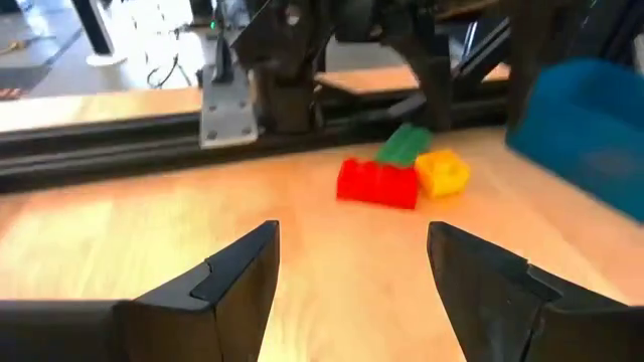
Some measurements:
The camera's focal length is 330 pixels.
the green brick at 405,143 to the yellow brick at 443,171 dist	1.8 inches
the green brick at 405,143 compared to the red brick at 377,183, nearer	The red brick
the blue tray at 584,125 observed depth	10.1 inches
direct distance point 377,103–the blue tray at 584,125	6.9 inches
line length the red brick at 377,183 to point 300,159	3.4 inches
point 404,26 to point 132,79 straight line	104.2 inches
